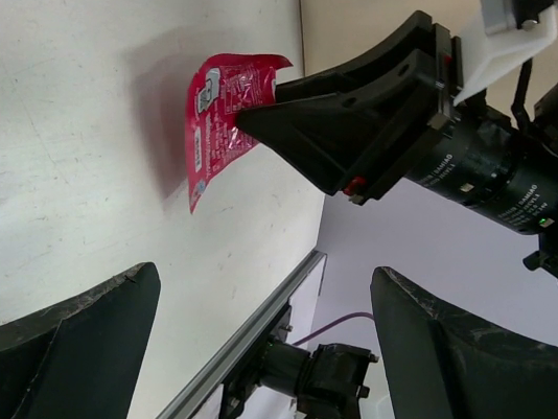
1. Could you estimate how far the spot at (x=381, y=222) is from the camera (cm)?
72.2cm
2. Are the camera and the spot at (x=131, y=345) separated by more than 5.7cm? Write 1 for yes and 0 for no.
1
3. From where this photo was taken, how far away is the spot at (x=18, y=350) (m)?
0.071m
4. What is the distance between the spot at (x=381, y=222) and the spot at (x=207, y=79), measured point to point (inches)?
21.5in
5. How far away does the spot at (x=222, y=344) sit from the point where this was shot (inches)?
16.3in
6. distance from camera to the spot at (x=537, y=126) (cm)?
23.0cm
